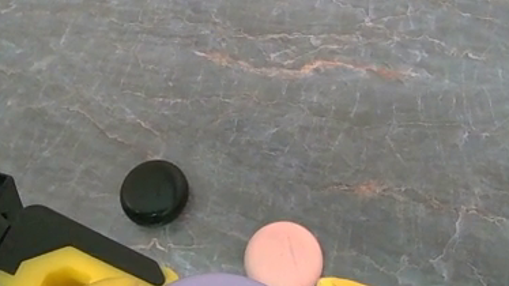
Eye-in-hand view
> Starting at the pink disc case @ [285, 258] in the picture, would you move down or up to reach the black disc case @ [154, 189]?
Up
> Is the 3 cm finger gap wide enough to fit the black disc case @ [154, 189]? True or false?
False
> is the pink disc case @ [285, 258] left or right of the black disc case @ [154, 189] in this picture?
Right
